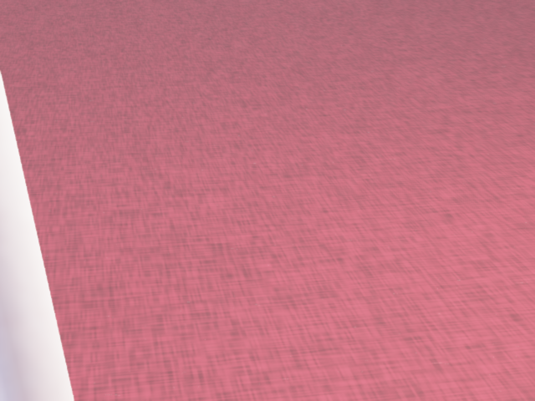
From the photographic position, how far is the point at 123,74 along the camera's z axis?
7.697ft

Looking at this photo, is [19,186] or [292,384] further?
[292,384]

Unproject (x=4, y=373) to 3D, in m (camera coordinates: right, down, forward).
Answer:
(-0.129, 0.085, 0.462)

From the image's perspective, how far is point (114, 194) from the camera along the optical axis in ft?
5.019

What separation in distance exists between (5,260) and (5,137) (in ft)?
0.192

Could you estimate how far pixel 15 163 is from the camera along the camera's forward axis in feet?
1.497

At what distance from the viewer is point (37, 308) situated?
1.537 ft

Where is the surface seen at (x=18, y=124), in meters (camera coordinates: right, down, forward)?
(-0.505, -0.154, 1.914)

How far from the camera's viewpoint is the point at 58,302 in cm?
116.2

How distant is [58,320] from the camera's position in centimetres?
111.8

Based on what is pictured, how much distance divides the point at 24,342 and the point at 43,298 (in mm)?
25

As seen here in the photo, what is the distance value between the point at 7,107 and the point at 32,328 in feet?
0.359

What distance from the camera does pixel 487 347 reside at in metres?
1.060

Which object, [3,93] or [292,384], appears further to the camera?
[292,384]

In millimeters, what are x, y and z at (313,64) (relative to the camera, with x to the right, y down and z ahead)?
(119, -355, 2465)

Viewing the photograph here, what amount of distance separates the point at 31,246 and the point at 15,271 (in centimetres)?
1.6

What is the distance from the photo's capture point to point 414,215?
4.737 feet

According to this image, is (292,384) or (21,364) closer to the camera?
(21,364)

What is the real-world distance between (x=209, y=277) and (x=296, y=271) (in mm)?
116

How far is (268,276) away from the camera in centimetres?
123.5
